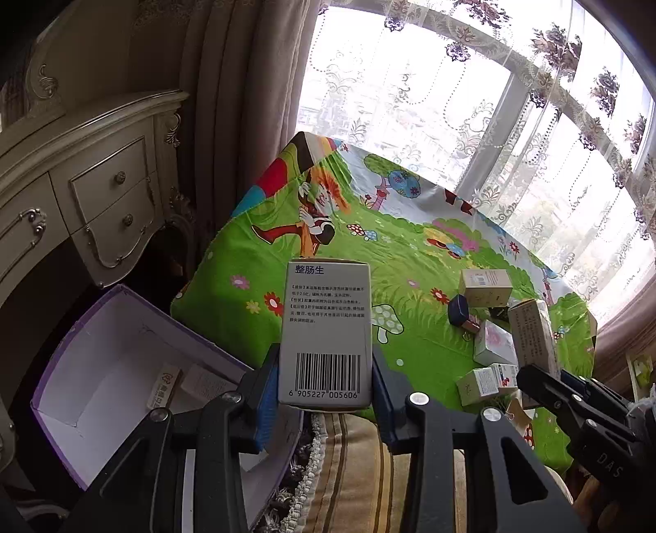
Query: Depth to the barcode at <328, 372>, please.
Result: 0.098 meters
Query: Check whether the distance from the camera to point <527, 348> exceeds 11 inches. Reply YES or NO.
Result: NO
